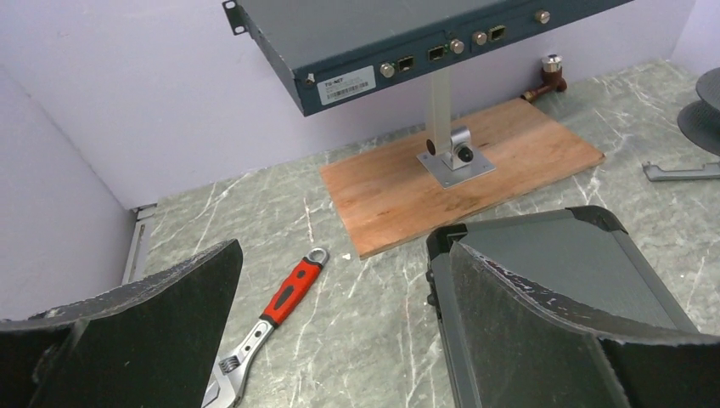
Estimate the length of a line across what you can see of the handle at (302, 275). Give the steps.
Actual span: about 13.2 cm
Endpoints: (270, 323), (321, 248)
Span in pixels = sqrt((321 - 270)^2 + (323 - 248)^2) = 91 px
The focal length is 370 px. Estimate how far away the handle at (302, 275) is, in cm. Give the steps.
Depth = focal length * actual span / span in pixels = 370 * 13.2 / 91 = 53.7 cm
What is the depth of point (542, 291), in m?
0.095
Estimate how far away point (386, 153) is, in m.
0.682
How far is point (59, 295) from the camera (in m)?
0.490
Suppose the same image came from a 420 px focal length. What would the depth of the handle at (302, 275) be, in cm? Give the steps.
Depth = focal length * actual span / span in pixels = 420 * 13.2 / 91 = 60.9 cm
